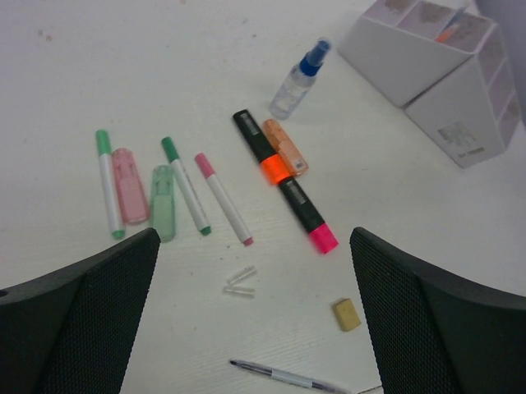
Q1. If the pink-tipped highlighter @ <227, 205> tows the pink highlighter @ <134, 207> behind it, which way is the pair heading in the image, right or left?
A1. right

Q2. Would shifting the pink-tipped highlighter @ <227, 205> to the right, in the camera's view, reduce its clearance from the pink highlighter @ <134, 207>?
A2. no

